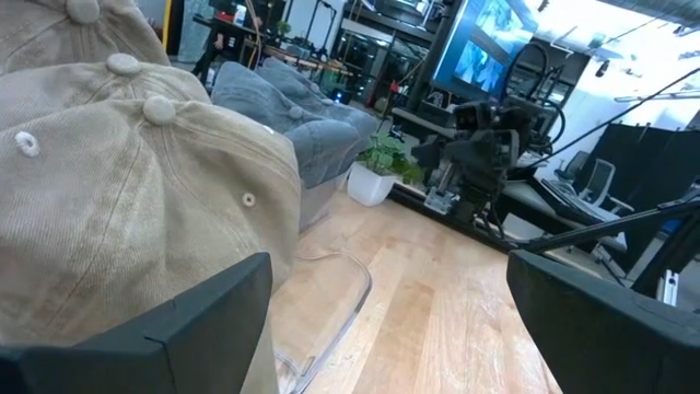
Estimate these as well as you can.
the tan hat at (57, 32) left/right of gripper:
left
the top button at (123, 64) left/right of gripper:
left
forward distance from fingertips along the approach axis to the tan hat at (57, 32):
10.4 cm
wrist image vertical delta from the gripper's centerline to the tan hat at (57, 32):
up: 7.5 cm
the top button at (123, 64) forward distance from tips along the approach axis:
11.5 cm
